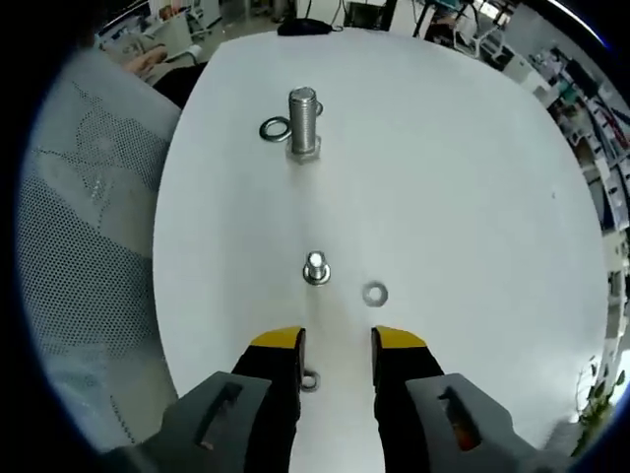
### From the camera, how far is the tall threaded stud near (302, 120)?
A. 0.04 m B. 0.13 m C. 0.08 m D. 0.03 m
B

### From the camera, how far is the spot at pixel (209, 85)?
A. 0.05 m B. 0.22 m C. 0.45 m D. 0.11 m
B

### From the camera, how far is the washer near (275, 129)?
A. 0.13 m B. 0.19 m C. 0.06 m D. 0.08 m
B

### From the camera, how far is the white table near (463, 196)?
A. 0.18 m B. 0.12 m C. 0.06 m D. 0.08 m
A

